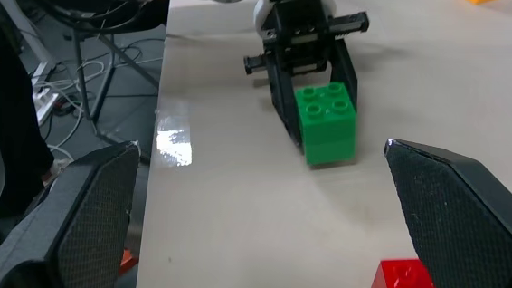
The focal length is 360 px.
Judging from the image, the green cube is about 4.9 centimetres long.
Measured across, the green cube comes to 3.2 centimetres.
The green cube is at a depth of 21.7 centimetres.
